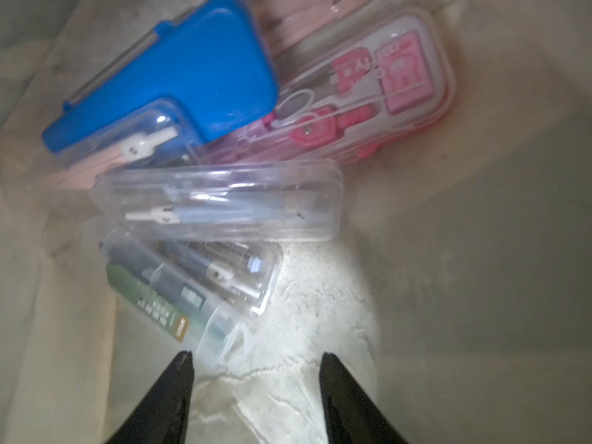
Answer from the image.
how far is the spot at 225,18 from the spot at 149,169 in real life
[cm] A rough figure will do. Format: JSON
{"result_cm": 8}
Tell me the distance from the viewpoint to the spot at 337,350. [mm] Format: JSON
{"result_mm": 168}
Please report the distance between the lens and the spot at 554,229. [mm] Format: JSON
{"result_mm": 138}
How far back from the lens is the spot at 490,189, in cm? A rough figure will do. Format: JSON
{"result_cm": 14}
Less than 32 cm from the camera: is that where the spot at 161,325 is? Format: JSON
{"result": true}
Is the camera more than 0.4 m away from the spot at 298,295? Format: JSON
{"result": false}
